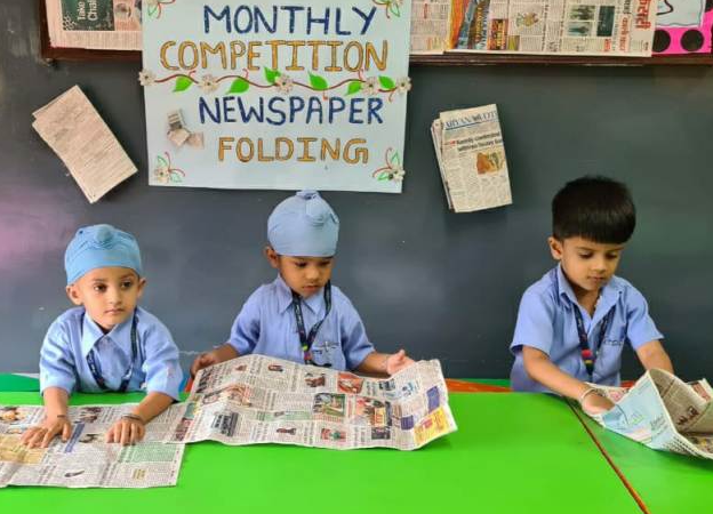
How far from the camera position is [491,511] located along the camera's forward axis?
3.46 ft

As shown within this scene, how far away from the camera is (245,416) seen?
4.34 ft

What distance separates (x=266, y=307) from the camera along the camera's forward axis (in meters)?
1.90

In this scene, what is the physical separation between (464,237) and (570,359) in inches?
30.8

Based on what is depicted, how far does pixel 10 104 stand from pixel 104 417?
1.55 metres

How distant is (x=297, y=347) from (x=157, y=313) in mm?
900

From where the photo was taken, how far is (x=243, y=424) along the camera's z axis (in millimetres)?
1295

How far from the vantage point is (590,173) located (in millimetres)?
2398

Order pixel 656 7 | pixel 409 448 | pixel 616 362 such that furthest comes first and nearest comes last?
pixel 656 7, pixel 616 362, pixel 409 448

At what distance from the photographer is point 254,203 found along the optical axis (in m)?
2.45

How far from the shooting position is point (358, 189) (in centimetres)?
241

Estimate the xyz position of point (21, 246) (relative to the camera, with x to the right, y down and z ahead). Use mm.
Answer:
(-1263, -41, 2477)

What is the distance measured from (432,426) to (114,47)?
177 centimetres

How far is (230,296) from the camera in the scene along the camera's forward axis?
253 centimetres

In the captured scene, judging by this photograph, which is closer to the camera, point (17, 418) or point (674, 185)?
point (17, 418)

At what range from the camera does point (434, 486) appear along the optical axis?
1122 mm

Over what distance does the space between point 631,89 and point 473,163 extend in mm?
617

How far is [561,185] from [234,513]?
71.0 inches

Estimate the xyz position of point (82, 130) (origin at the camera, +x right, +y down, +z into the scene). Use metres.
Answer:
(-0.99, -0.45, 2.37)

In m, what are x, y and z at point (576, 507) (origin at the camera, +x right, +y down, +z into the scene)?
(0.36, 0.41, 1.07)

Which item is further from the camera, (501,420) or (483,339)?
(483,339)

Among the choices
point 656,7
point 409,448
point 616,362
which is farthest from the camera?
point 656,7

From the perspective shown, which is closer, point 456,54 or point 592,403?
point 592,403
